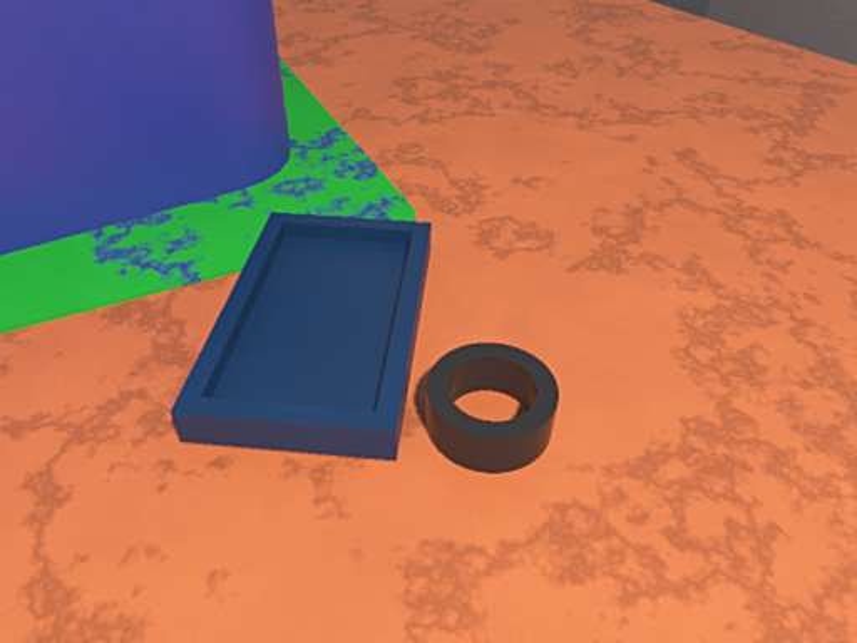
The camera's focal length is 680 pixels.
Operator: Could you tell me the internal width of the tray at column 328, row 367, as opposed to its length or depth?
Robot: 63 mm.
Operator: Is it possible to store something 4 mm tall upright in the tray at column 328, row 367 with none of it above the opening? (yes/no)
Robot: Yes.
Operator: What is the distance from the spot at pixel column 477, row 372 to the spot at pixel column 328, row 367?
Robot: 58 mm.
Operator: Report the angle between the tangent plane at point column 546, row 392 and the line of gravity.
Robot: 88 deg.
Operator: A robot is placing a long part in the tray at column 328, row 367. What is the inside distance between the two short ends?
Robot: 114 mm.
